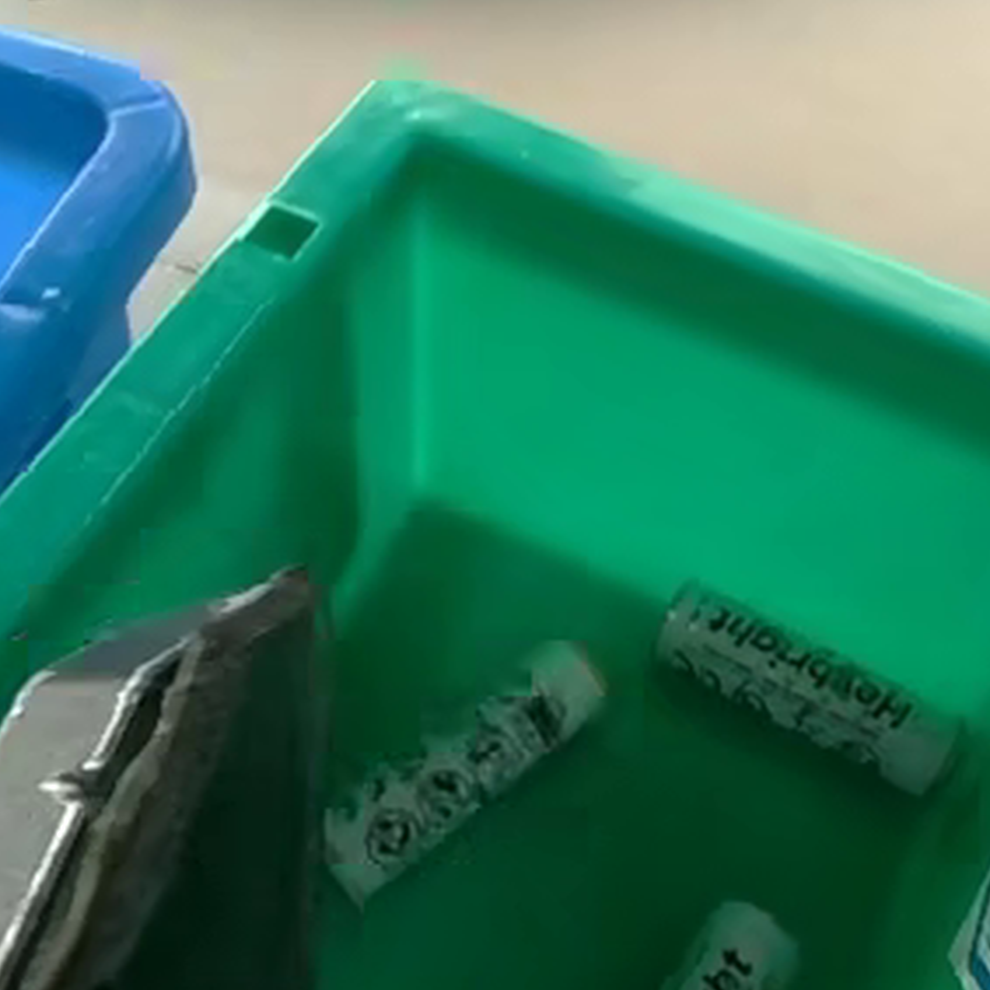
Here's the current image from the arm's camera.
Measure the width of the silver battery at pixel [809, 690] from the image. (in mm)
Approximately 13 mm.

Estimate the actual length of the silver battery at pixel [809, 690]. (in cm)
Approximately 4.6 cm.

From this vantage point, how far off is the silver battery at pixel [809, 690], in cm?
Approximately 20.2 cm.

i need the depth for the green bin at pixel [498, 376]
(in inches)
Approximately 8.0 in.

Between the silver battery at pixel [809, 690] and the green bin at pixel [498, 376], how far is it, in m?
Approximately 0.065 m.

